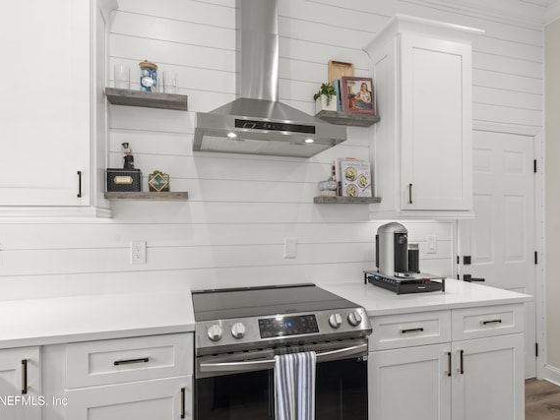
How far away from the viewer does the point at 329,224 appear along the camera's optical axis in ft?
8.10

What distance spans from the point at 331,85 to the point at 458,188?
1092mm

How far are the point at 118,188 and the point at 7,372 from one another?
96 centimetres

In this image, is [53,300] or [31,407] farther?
[53,300]

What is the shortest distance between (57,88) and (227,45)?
108 cm

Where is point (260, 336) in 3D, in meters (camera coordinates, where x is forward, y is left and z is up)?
(1.57, 0.09, -0.57)

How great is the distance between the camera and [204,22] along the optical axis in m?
2.23

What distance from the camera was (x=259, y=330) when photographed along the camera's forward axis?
5.19ft

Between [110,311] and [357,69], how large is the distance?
2.23 metres

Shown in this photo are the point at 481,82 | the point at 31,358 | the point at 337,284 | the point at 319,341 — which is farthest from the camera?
the point at 481,82

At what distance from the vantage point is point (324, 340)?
1666mm

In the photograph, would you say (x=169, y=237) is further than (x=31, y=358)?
Yes

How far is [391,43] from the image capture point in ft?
7.55

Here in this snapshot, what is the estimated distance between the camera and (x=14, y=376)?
1.34 meters

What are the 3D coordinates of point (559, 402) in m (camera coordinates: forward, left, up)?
(2.69, -2.10, -1.45)

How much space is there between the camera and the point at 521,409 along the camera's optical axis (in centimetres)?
207

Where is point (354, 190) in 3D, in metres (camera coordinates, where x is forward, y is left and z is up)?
(2.41, -0.51, 0.13)

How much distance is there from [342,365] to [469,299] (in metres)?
0.87

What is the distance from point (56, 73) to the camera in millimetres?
1600

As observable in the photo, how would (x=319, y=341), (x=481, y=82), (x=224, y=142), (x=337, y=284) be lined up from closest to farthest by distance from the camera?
1. (x=319, y=341)
2. (x=224, y=142)
3. (x=337, y=284)
4. (x=481, y=82)

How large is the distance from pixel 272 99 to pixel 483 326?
1778 mm

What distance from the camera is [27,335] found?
4.44 ft
